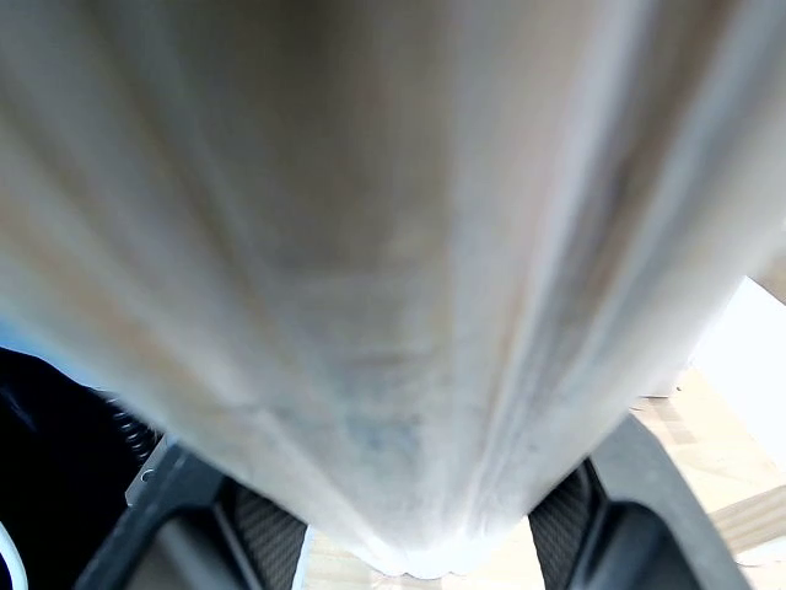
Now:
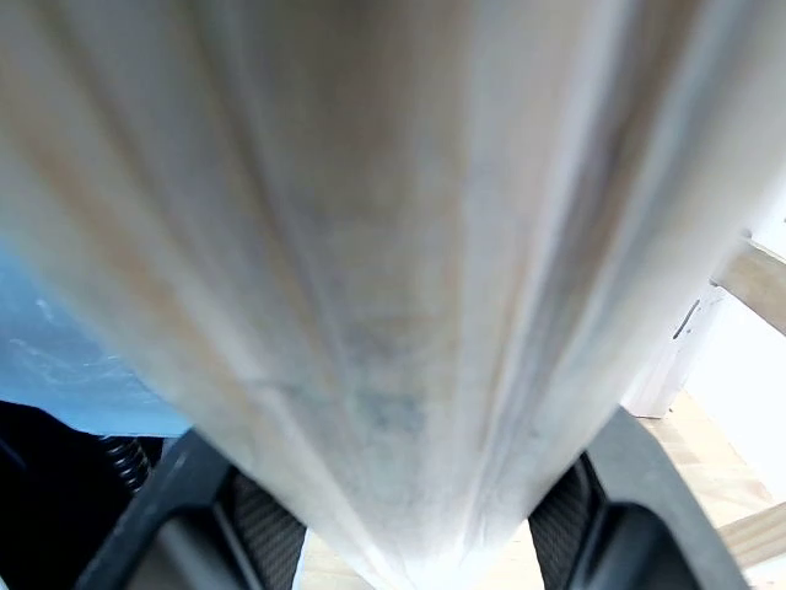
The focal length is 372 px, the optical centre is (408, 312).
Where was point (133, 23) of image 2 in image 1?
out of view
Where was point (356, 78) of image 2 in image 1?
out of view
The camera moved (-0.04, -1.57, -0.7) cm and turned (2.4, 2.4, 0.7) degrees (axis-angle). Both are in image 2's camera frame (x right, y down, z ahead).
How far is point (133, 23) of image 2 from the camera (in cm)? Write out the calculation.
In image 1: out of view, so can't triangulate
Depth by eye ≈ 3.1 cm
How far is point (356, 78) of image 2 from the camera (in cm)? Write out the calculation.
In image 1: out of view, so can't triangulate
Depth by eye ≈ 3.7 cm
